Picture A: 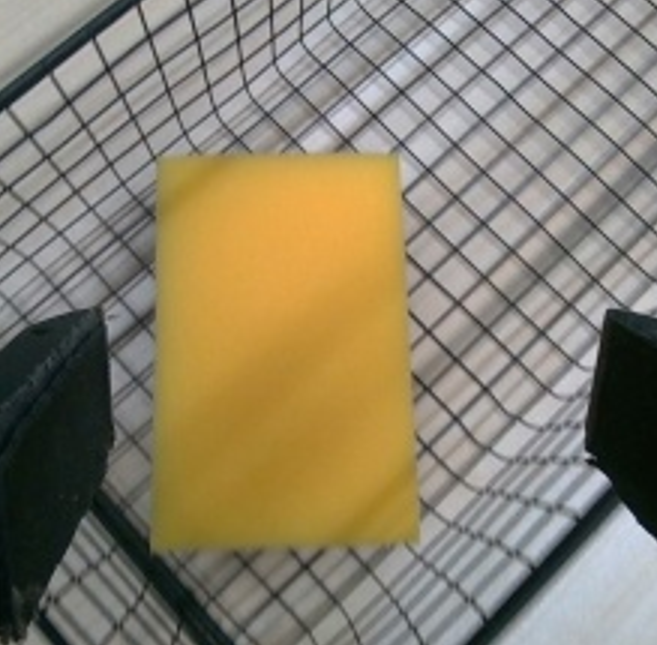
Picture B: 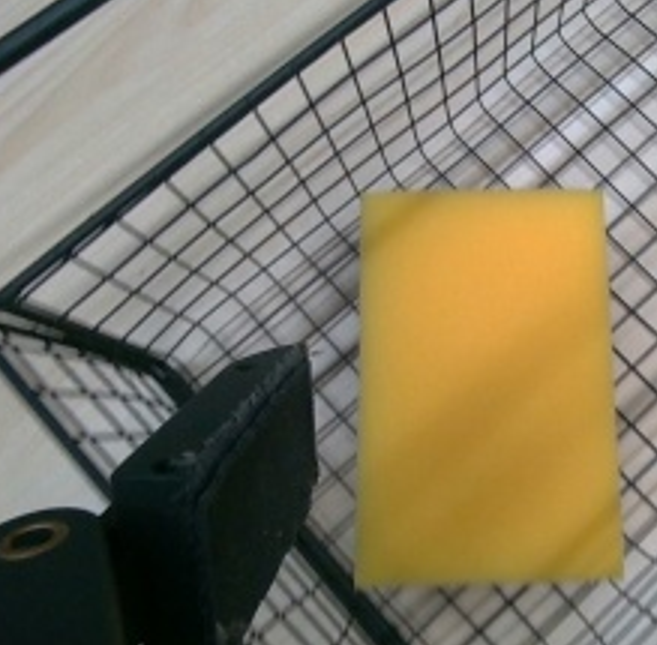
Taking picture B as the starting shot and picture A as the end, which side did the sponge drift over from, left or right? right
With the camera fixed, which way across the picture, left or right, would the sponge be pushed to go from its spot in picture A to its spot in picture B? right
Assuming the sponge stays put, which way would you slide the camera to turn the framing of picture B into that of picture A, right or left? right
